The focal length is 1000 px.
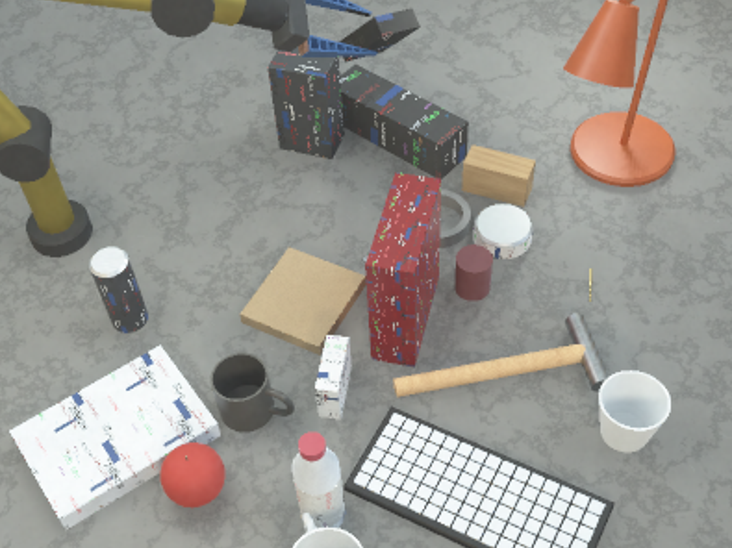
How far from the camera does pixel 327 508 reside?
1.159 m

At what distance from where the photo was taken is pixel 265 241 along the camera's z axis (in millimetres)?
1511

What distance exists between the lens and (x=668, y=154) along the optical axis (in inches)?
61.61

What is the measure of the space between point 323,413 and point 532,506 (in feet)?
0.954

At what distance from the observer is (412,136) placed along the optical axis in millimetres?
1551

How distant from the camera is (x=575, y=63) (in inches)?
48.58

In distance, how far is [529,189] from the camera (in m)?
1.531

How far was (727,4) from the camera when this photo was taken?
181.9cm

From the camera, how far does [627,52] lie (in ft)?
3.994

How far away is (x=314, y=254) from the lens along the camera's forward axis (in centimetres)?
149.1

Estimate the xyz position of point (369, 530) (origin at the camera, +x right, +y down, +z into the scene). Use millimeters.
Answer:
(4, 311, 1209)

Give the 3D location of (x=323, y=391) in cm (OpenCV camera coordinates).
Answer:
(-5.4, 14.9, 126.1)

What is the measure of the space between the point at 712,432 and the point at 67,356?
86.7 cm

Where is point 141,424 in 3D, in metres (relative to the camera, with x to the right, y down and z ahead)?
(-0.289, 0.195, 1.279)
